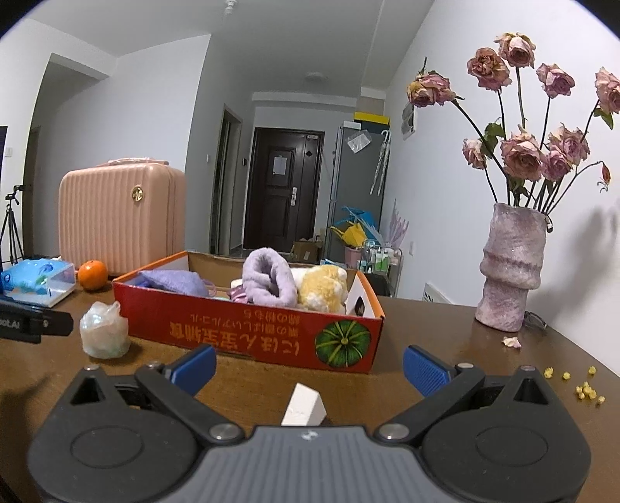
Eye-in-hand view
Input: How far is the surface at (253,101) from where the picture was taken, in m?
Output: 3.99 meters
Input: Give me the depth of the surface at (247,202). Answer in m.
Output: 4.68 meters
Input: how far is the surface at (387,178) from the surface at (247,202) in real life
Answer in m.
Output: 2.70 meters
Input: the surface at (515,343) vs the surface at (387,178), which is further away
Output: The surface at (387,178)
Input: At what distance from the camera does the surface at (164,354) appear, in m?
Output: 0.29 meters
